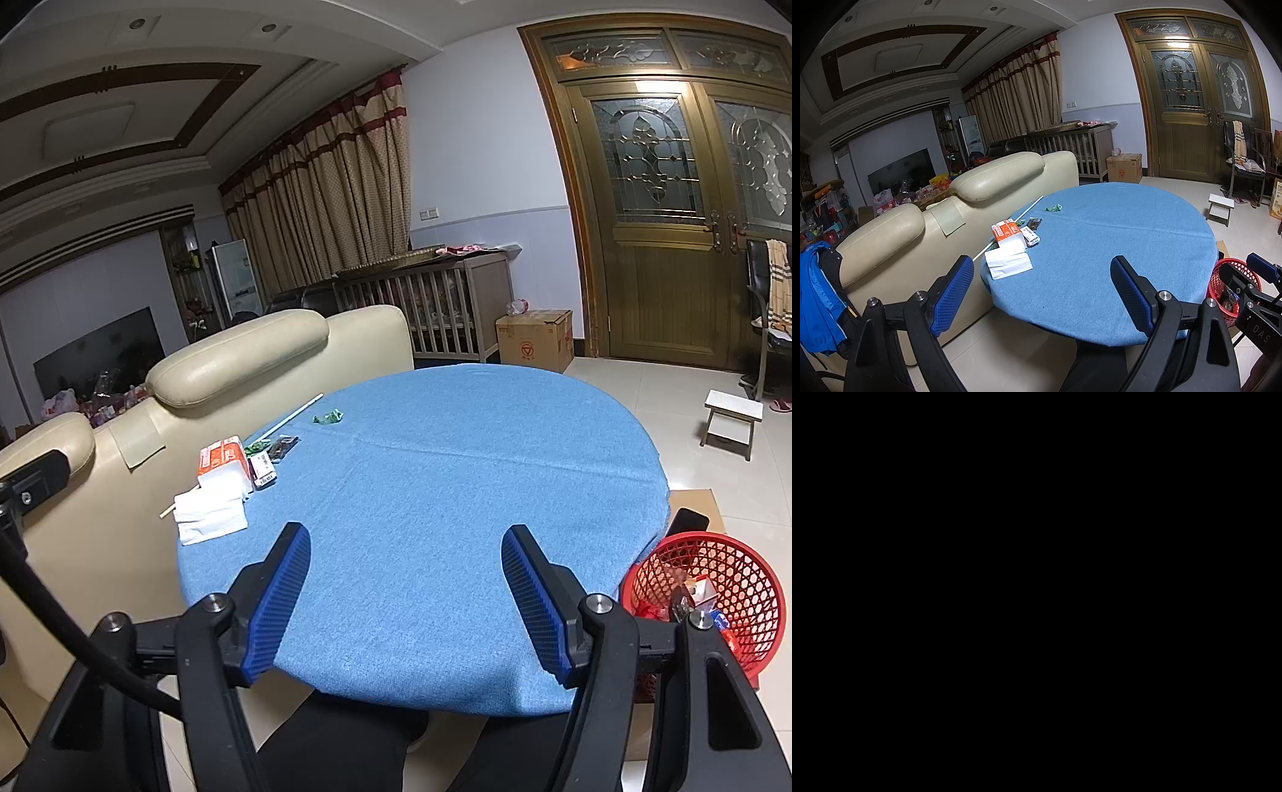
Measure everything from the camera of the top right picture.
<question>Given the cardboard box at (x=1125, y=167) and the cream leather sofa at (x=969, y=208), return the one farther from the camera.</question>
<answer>The cardboard box, by depth.</answer>
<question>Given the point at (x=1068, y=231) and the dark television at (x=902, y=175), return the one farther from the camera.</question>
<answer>The dark television at (x=902, y=175), by depth.</answer>
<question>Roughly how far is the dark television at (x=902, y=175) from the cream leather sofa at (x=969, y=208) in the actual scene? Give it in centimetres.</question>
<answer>386.0 cm</answer>
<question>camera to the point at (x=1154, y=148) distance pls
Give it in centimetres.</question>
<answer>Close to 228.6 cm.</answer>
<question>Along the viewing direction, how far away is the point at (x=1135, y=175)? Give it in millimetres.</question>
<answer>2269 mm, roughly.</answer>
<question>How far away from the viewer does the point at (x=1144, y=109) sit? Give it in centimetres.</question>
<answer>Estimated at 208.5 cm.</answer>
